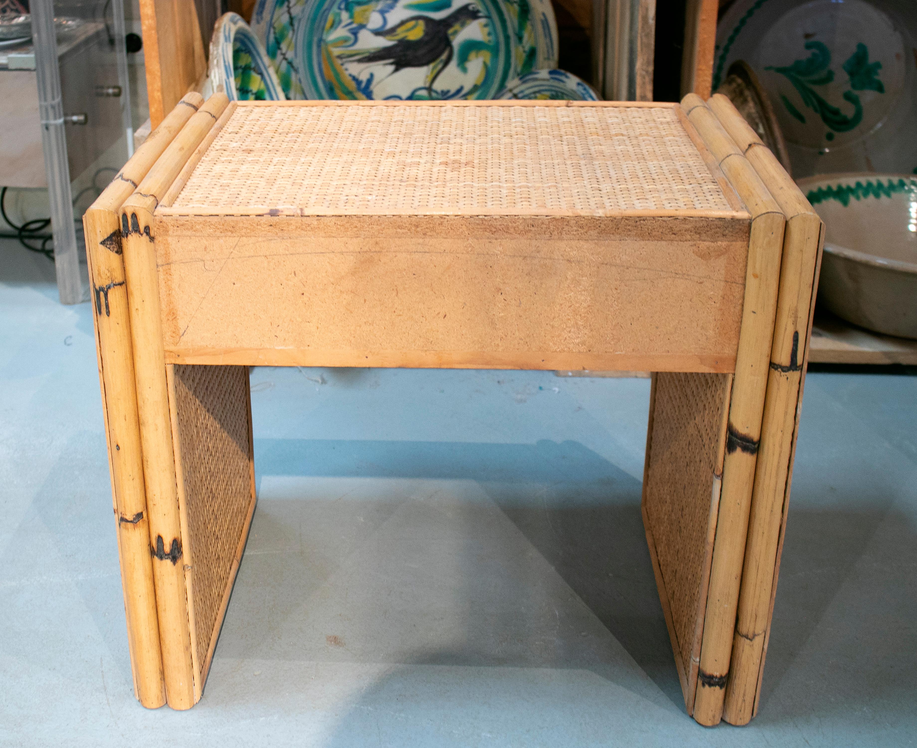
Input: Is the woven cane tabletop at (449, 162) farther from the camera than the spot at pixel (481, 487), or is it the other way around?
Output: The spot at pixel (481, 487)
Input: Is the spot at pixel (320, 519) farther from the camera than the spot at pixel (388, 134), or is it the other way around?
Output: The spot at pixel (320, 519)
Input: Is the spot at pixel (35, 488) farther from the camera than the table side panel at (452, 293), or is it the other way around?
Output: The spot at pixel (35, 488)
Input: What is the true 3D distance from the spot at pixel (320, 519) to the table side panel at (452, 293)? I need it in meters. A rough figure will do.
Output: 0.5 m
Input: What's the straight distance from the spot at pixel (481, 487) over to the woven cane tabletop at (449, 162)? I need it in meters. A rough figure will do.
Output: 0.5 m
